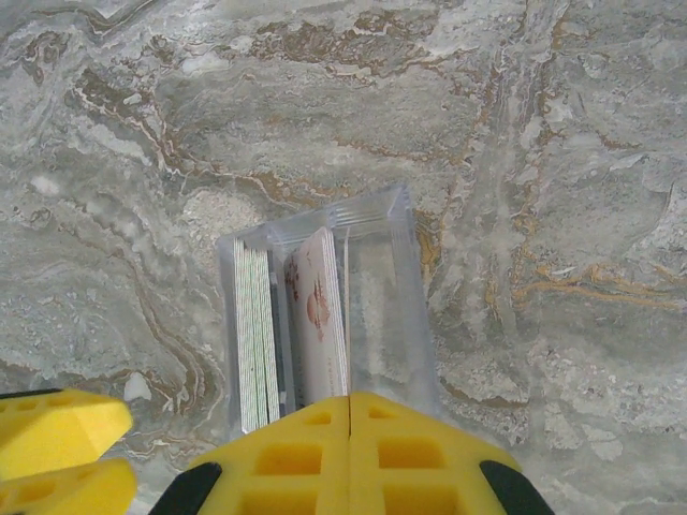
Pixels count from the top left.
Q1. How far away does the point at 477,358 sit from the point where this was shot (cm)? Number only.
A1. 20.1

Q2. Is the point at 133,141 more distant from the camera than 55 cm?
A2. No.

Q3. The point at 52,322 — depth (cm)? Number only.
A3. 29.5

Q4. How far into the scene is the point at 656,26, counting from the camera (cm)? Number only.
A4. 19.9

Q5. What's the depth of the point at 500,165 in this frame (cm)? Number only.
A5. 21.3

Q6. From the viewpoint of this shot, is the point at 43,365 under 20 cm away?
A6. No.

